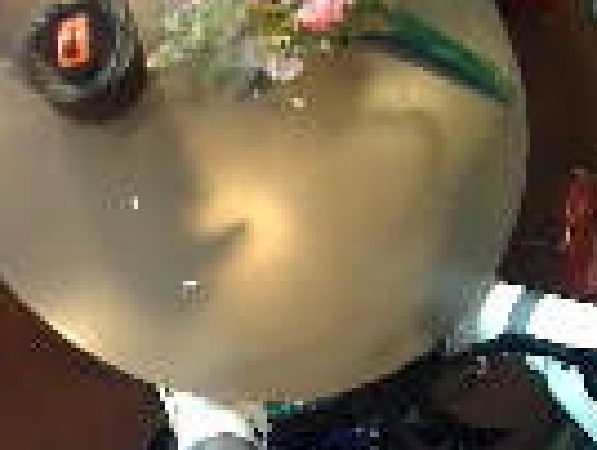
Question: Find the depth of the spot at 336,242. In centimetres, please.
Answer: 40.9 centimetres

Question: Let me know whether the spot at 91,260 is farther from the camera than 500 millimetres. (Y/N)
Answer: N

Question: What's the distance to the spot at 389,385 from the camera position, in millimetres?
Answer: 531 millimetres

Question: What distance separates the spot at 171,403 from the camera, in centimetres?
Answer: 39.9 centimetres

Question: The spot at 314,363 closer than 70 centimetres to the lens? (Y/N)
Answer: Y

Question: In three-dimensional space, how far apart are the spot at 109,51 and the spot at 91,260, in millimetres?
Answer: 225 millimetres

